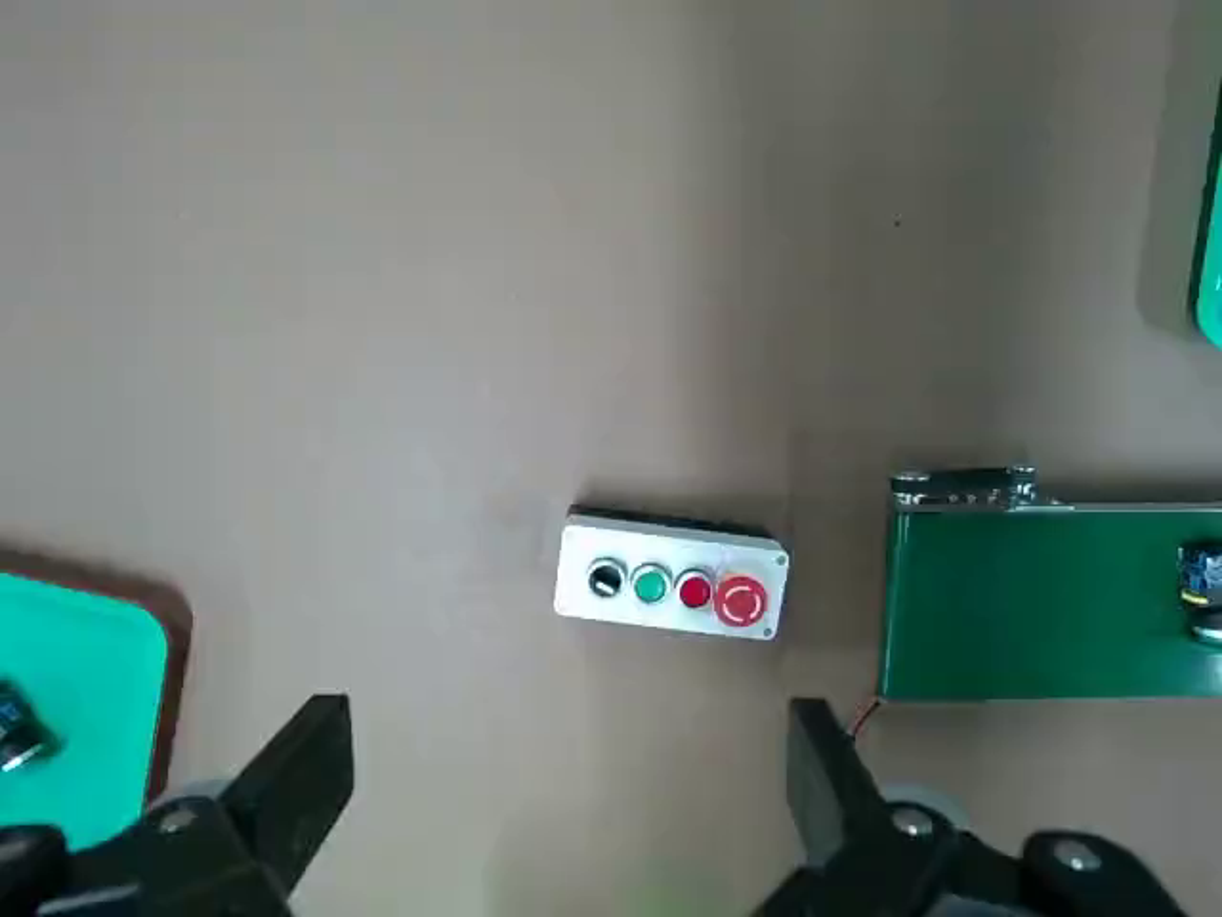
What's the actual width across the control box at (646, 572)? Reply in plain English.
The width across the control box at (646, 572) works out to 3.1 inches.
